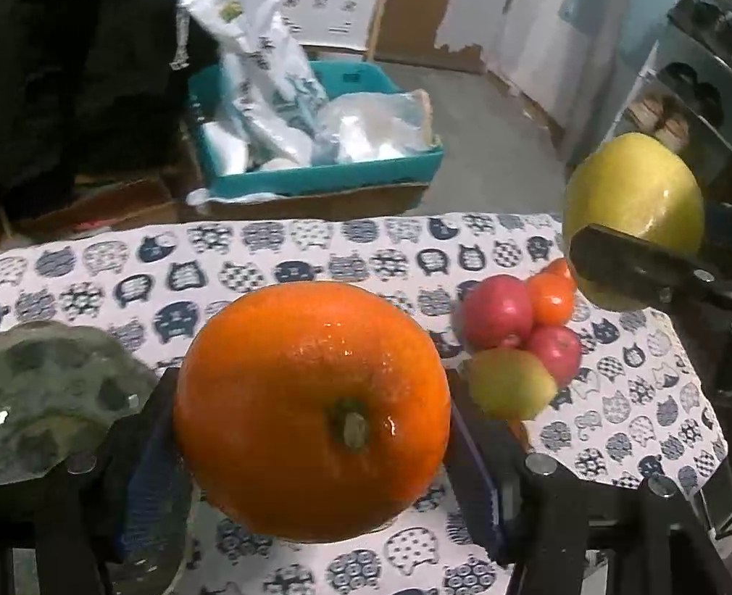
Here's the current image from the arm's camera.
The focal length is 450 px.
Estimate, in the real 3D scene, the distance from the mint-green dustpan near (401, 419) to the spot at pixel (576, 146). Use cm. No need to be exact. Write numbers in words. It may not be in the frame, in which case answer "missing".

missing

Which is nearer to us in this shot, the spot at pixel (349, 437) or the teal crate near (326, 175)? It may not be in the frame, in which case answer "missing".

The spot at pixel (349, 437).

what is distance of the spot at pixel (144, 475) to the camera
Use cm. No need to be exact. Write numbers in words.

Seven centimetres.

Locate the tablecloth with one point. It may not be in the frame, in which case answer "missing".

(238, 589)

